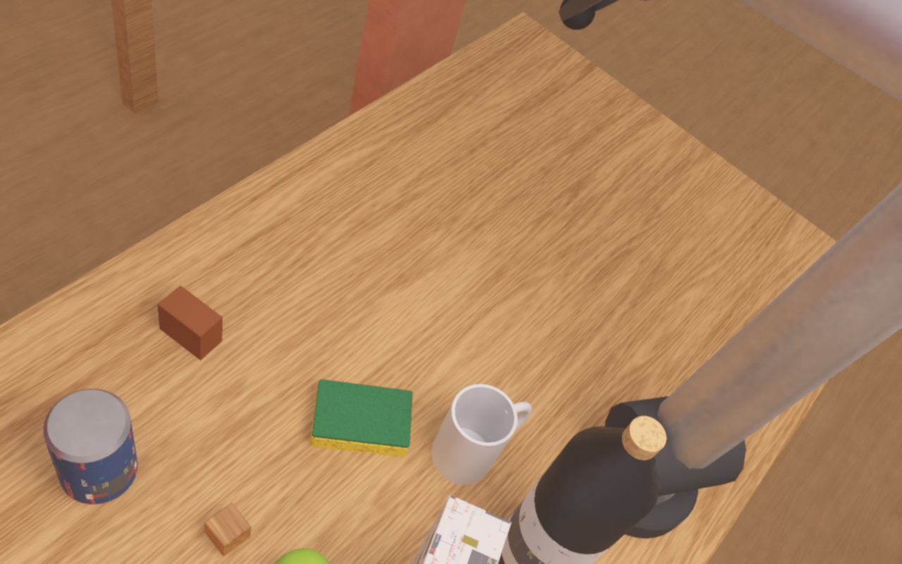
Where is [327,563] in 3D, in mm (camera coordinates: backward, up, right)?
(-827, -268, -118)

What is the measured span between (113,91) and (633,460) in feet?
6.663

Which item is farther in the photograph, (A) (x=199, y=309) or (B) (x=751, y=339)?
(A) (x=199, y=309)

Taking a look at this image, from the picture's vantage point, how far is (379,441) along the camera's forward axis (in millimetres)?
928

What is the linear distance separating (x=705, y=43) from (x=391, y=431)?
251.0 cm

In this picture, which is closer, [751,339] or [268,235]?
[751,339]

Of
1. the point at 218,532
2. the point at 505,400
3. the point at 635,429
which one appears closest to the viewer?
the point at 635,429

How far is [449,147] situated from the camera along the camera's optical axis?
4.094 ft

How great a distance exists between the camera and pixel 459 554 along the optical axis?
2.297 ft

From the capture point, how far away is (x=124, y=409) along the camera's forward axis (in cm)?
80.3

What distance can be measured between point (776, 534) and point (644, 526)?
3.991ft

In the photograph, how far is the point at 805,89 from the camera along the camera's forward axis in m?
3.012

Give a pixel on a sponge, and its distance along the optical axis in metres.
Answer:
[361, 418], 0.939 metres

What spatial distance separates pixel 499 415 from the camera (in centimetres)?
93.6

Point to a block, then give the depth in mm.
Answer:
(227, 529), 839 mm

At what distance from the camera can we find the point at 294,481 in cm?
91.4

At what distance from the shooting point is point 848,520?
205.0cm

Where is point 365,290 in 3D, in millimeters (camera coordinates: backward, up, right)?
(-1073, -11, -106)

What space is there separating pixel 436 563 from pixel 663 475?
0.920ft
